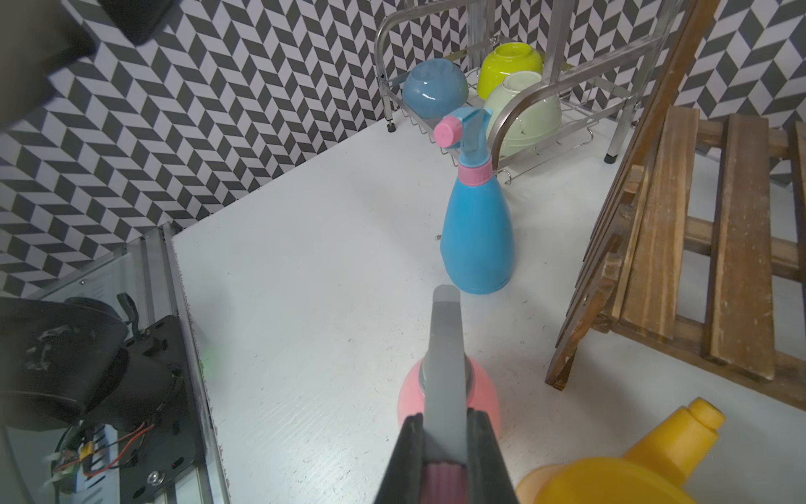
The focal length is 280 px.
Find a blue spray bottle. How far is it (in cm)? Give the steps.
Location: (477, 245)
Edges: (469, 107), (480, 293)
Span in the image = sqrt((480 - 469)**2 + (293 - 107)**2) = 186 px
Physical span ~ 18.1 cm
Distance from the camera = focal length * physical span / span in the image = 280 * 18.1 / 186 = 27.2 cm
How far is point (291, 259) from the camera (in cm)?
41.0
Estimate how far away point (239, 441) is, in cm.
28.2
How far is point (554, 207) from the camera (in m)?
0.397
